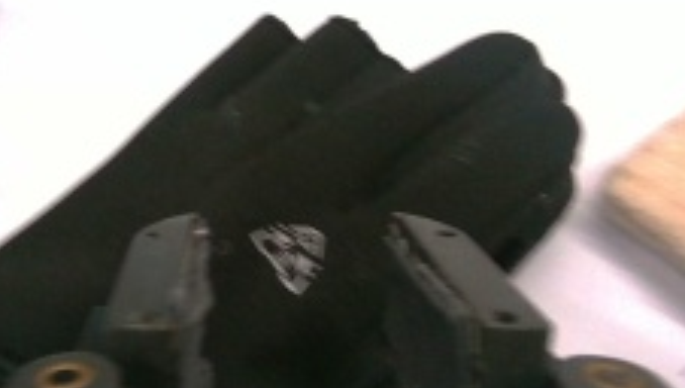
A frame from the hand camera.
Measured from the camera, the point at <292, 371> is 15cm away.
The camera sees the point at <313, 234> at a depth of 17cm.
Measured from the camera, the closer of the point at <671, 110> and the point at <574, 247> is the point at <574, 247>.
